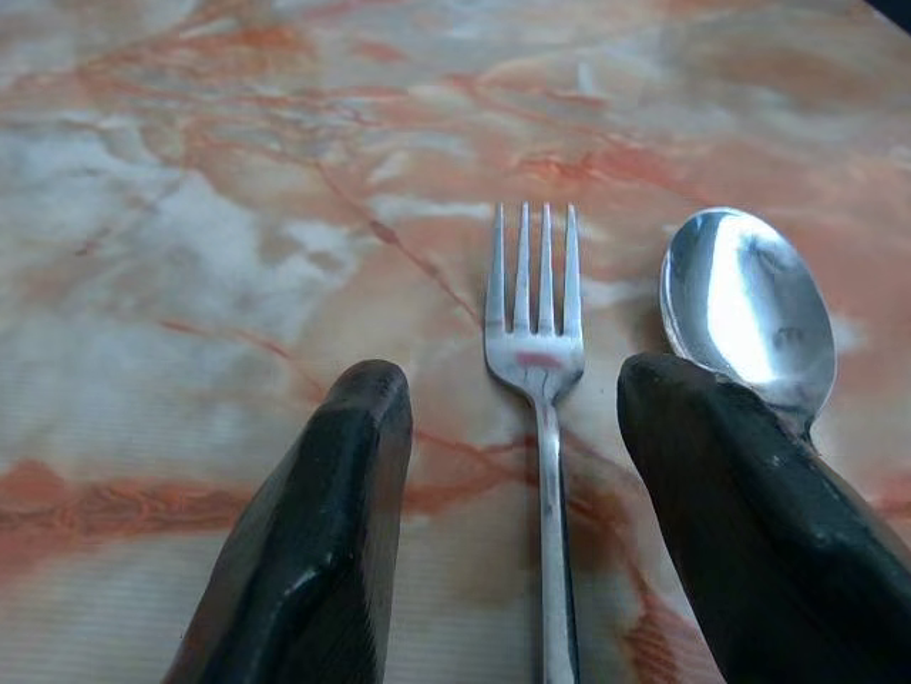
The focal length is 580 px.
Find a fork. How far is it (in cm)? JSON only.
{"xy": [540, 335], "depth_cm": 14.0}
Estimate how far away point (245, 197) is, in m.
0.182
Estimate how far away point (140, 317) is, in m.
0.146
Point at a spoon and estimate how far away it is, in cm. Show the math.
Pixel: (748, 305)
Opposite edges: (666, 252), (836, 363)
Span in the image = sqrt((836 - 666)**2 + (363 - 252)**2) = 203 px
Actual span ~ 4.4 cm
Distance from the camera = focal length * actual span / span in the image = 580 * 4.4 / 203 = 12.6 cm
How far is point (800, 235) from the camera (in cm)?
17.5
